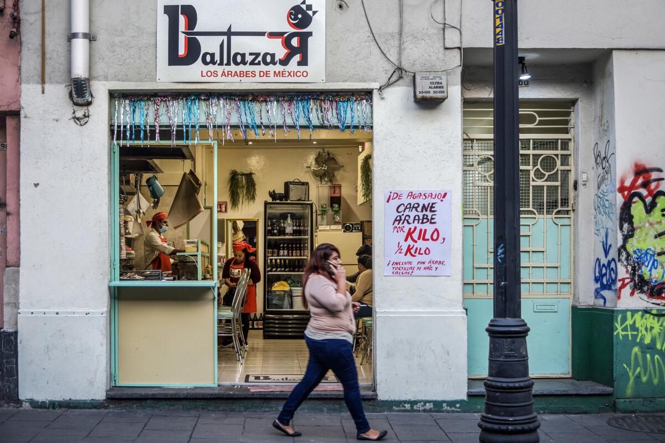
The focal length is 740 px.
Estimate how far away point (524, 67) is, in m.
8.906
